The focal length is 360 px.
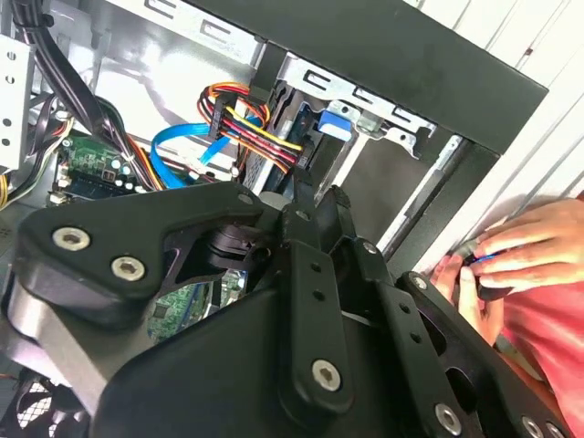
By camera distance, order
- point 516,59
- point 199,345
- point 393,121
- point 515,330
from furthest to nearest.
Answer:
point 515,330
point 516,59
point 393,121
point 199,345

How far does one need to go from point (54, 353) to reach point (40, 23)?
170 mm

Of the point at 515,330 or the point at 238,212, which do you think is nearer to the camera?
the point at 238,212

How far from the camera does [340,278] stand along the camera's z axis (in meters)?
0.119

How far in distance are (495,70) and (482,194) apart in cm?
28.4

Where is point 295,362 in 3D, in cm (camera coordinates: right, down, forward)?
(0.1, 2.5, 6.2)

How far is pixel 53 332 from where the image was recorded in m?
0.066

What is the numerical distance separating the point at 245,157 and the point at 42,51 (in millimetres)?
138

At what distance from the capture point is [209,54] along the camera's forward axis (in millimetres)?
304

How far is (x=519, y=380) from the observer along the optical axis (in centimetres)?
8.9

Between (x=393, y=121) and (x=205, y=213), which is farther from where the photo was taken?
(x=393, y=121)

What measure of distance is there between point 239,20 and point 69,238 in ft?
0.371

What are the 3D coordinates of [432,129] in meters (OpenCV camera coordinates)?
(0.071, -0.044, 0.180)

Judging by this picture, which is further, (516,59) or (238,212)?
(516,59)

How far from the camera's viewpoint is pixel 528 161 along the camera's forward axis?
15.52 inches

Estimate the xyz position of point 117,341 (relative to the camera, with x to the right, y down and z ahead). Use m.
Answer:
(-0.031, 0.023, 0.065)

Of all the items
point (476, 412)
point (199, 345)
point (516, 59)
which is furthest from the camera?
point (516, 59)

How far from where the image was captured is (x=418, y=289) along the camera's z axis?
0.371 feet

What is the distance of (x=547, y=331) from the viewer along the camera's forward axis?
1.903 feet

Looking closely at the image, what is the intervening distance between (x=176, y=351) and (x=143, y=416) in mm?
13

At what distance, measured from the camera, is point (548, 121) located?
37.0 cm

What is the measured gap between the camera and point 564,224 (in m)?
0.389

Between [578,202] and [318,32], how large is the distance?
43.5cm
